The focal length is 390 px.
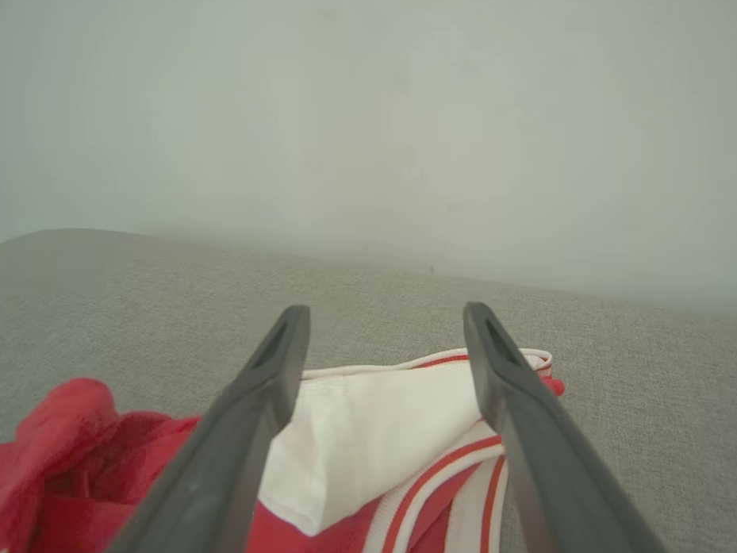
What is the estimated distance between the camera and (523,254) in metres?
0.43

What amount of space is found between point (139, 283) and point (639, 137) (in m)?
0.48

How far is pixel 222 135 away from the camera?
0.52 m

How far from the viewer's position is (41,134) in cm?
66.9

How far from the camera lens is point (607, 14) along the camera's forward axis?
0.30 m

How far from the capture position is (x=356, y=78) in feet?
1.35

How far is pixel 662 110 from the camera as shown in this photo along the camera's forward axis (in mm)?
316

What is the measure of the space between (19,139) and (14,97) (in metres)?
0.08

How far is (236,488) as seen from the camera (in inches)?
2.49

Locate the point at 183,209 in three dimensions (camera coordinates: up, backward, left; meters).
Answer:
(0.101, -0.621, 0.279)

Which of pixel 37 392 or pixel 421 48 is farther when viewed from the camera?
pixel 421 48

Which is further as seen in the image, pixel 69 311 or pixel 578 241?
pixel 578 241

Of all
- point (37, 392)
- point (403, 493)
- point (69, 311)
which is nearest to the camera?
point (403, 493)

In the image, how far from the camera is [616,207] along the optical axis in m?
0.37

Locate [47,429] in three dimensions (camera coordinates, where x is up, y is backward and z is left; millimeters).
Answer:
(-59, -150, 123)

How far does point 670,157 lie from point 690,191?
0.04m

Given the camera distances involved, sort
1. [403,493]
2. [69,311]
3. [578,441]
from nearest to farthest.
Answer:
[578,441], [403,493], [69,311]

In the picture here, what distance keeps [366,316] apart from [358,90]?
25.7cm

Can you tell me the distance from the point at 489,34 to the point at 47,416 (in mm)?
403

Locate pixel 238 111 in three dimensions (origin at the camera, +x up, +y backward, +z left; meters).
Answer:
(0.197, -0.491, 0.154)

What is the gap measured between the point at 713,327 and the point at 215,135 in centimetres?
55.7

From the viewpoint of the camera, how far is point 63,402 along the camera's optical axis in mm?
157

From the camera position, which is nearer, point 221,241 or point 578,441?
point 578,441
